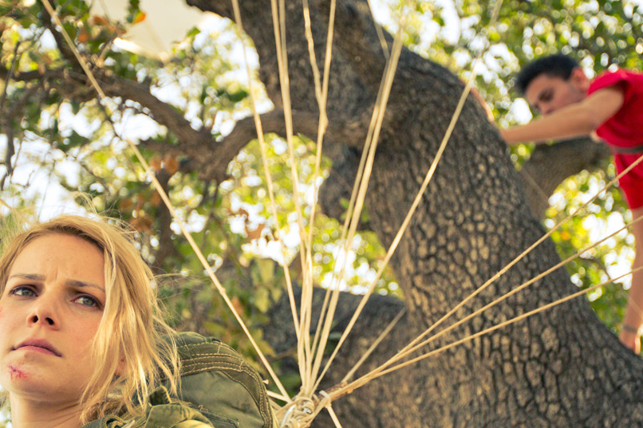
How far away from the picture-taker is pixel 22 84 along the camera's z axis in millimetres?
3236

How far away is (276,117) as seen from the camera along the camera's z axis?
7.44 feet

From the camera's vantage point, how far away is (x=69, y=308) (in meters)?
1.21

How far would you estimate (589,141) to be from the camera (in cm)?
362

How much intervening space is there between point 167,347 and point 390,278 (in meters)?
2.94

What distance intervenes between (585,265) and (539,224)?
1443 millimetres

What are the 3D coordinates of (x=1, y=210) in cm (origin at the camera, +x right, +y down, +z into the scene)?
(-109, -1, 274)

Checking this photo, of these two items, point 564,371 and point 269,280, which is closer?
point 564,371

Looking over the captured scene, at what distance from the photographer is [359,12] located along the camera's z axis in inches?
89.8

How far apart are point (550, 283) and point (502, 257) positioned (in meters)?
0.14

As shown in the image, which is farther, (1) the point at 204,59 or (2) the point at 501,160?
(1) the point at 204,59

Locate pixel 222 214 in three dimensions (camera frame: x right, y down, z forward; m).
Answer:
(-0.33, 0.01, 2.70)

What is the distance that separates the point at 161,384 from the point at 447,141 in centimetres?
125

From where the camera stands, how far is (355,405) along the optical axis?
235 centimetres

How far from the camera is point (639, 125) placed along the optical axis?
2.32m

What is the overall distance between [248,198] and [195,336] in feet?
5.47

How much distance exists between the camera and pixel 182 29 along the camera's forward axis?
13.9ft

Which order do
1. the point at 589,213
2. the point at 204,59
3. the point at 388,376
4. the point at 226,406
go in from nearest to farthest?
1. the point at 226,406
2. the point at 388,376
3. the point at 589,213
4. the point at 204,59

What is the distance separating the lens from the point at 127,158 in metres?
3.44

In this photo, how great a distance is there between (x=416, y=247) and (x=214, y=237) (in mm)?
644

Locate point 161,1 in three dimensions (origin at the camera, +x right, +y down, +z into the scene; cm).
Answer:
(-79, -105, 406)

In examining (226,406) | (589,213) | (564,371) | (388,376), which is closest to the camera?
(226,406)

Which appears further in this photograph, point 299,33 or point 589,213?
point 589,213
